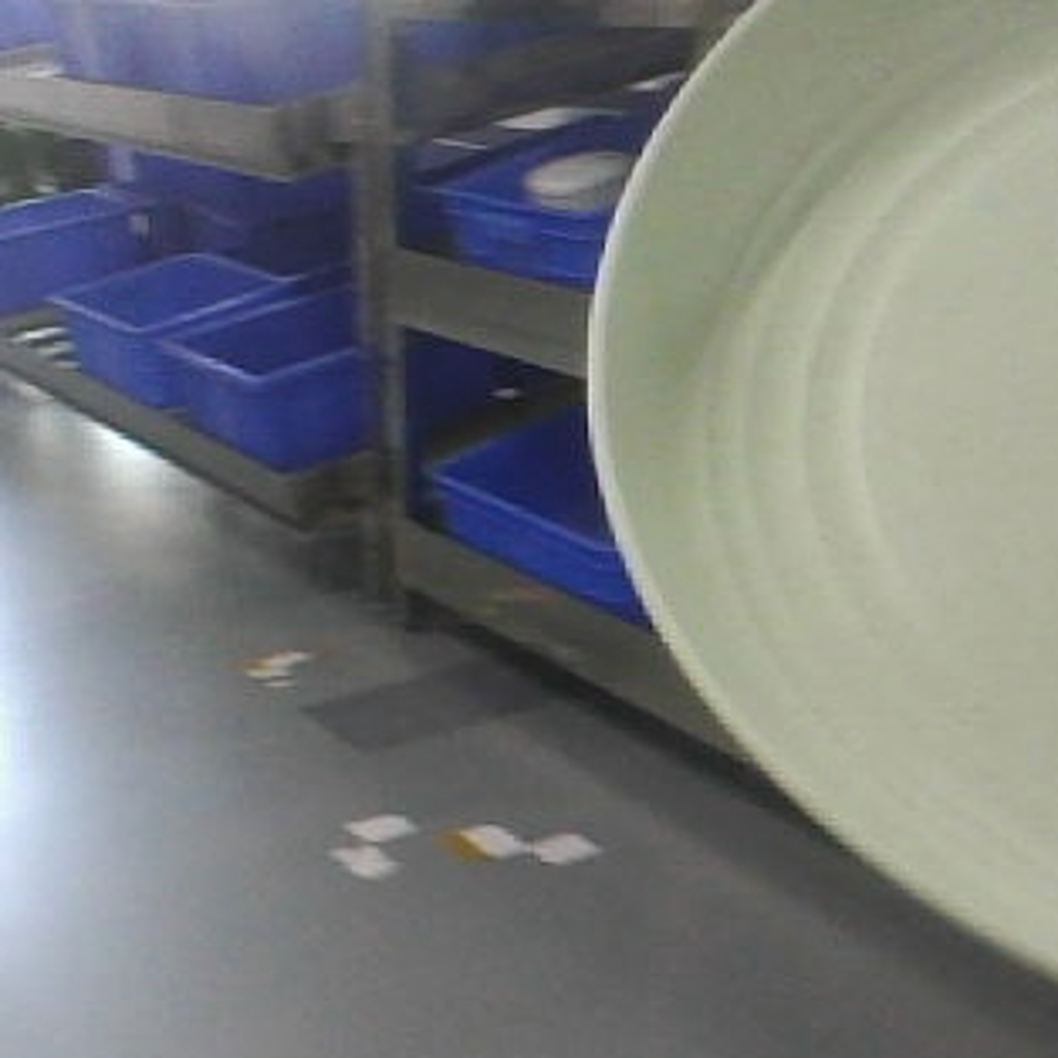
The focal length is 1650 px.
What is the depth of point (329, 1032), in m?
1.626
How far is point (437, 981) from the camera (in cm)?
169.6
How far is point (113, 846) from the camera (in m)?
1.966
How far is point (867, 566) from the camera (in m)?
0.249
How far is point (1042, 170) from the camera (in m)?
0.277
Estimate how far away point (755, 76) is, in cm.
28.5
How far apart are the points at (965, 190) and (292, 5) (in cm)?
238.5
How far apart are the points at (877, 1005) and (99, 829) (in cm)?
91.4
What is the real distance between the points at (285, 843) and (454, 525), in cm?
59.5
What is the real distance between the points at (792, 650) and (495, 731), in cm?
204.2
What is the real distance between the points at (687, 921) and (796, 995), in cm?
17.2
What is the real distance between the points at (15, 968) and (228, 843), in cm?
33.2
